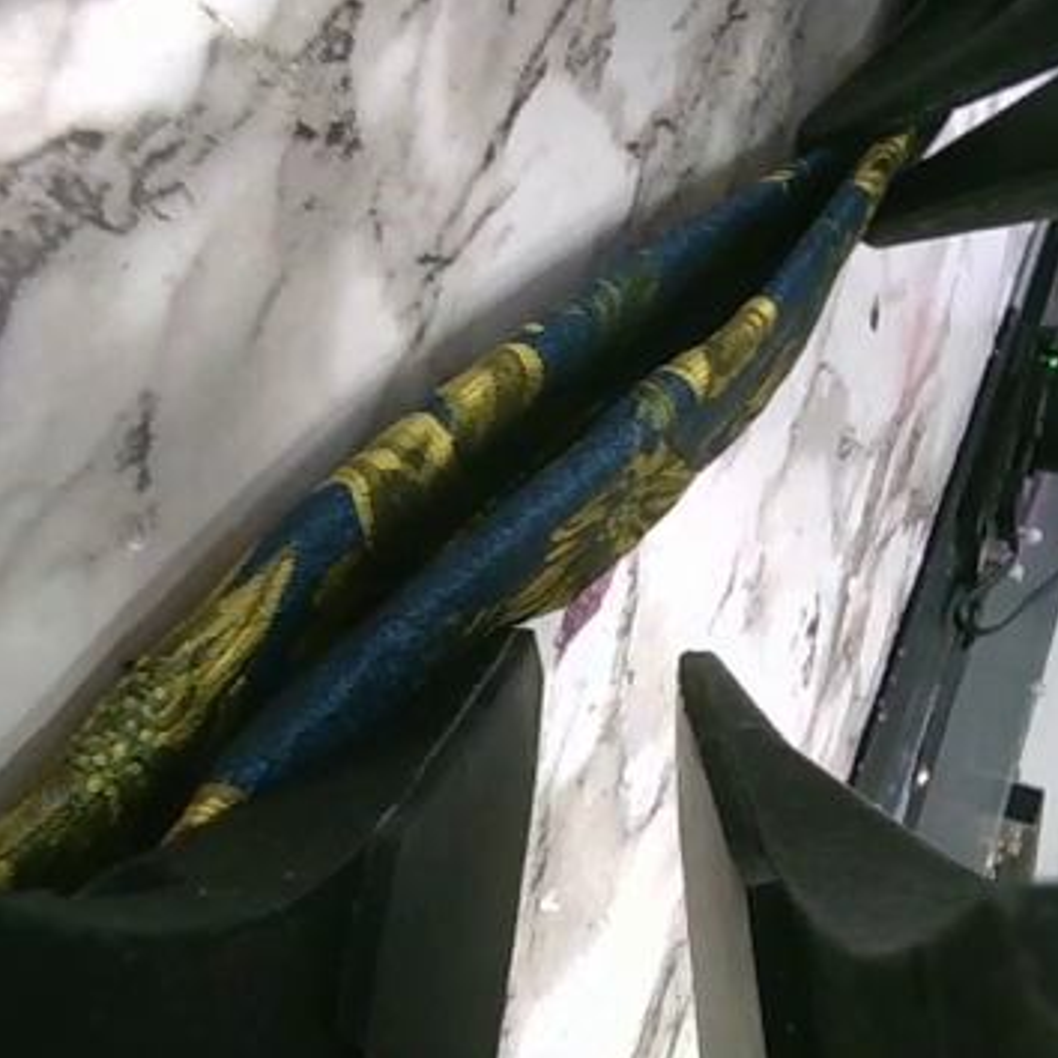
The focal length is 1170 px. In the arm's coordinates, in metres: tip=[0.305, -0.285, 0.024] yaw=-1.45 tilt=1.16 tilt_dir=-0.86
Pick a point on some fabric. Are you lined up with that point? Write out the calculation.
Fabric: at (512, 515)
Where the gripper would land if lowered vertically: (550, 673)
Gap right in the picture ≈ -0.016 m
Gap up in the picture ≈ 0.027 m
Picture right, in the arm's axes = (cos(yaw), sin(yaw)) = (cos(-1.45), sin(-1.45)) = (0.121, -0.993)
Picture up, in the arm's axes = (-sin(yaw), cos(yaw)) = (0.993, 0.121)
Move = gap right · picture right + gap up · picture up = -0.016 · (0.121, -0.993) + 0.027 · (0.993, 0.121) = (0.025, 0.019) m
Goal = tip + move = (0.305, -0.285) + (0.025, 0.019) = (0.330, -0.266) m
Distance to move = √(0.025² + 0.019²) = 0.031 m
Lined up (within 0.02 m)? 0.031 ≥ 0.02, so no
